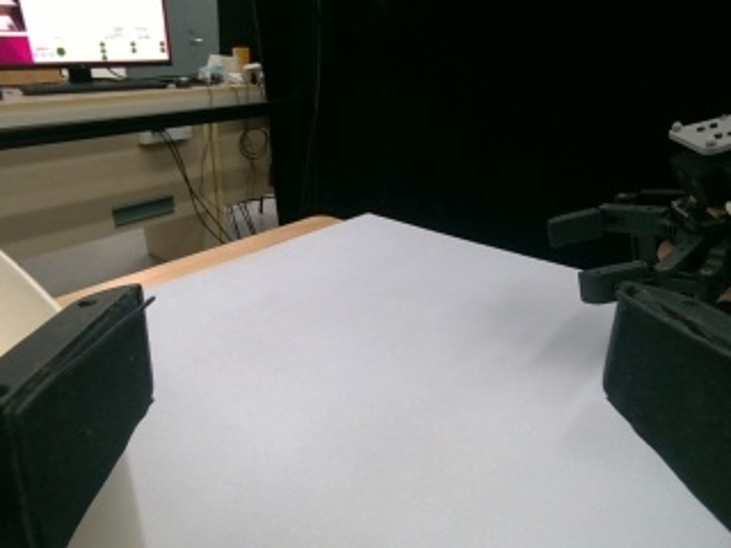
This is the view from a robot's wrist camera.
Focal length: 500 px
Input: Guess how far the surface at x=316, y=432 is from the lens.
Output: 0.332 m
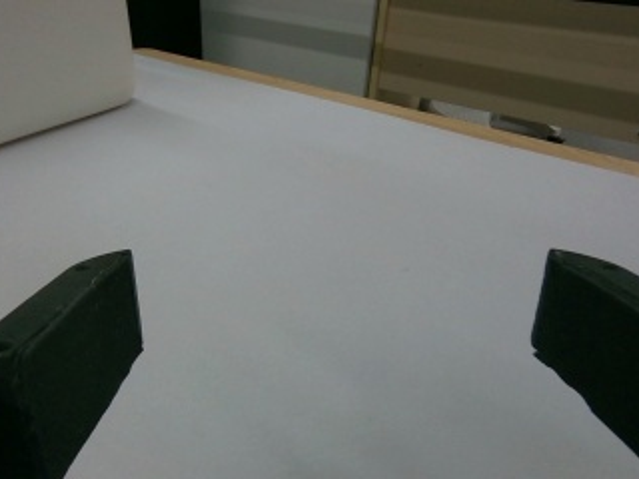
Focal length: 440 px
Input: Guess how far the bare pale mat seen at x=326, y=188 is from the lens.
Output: 0.315 m
